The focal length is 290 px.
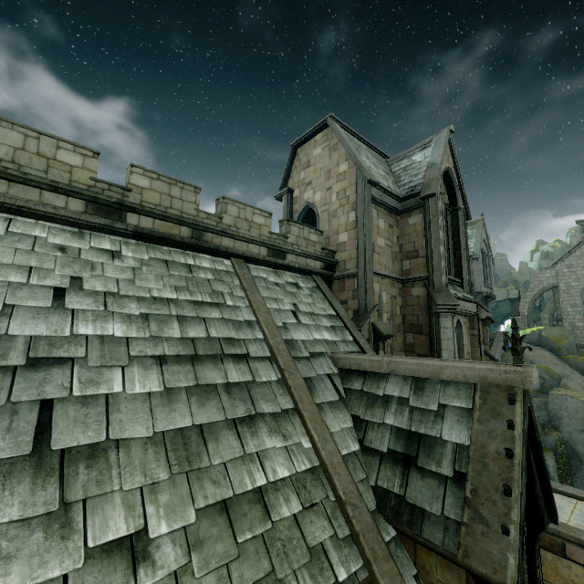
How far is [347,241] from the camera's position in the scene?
13.9m

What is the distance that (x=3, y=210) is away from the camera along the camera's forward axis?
22.7 feet

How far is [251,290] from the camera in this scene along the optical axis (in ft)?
32.0

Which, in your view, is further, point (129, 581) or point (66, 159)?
point (66, 159)

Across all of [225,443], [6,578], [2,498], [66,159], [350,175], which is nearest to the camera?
[6,578]

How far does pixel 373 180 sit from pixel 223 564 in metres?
13.3

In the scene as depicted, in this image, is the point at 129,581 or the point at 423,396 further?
the point at 423,396

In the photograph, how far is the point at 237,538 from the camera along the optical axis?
4.57 m

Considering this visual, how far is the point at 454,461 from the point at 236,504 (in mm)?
4238

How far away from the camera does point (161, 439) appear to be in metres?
5.08

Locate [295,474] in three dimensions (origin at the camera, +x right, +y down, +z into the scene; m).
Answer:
(0.06, 3.67, 5.88)

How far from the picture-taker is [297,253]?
41.3 ft

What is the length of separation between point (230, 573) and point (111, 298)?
5673 mm

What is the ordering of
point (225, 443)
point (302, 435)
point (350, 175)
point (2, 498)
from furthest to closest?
point (350, 175) > point (302, 435) > point (225, 443) > point (2, 498)

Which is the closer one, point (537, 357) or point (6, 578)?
point (6, 578)

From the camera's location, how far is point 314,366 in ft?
28.5

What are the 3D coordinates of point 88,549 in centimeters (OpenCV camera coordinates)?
(-256, 326, 369)

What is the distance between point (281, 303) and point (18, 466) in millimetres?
7477

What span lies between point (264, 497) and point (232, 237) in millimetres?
7949

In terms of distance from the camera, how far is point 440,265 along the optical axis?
13180 mm

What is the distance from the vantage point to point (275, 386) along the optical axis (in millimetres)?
7324

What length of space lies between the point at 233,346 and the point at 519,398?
6.23 m

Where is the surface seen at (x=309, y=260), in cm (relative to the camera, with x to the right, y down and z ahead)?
(80, -142, 1312)
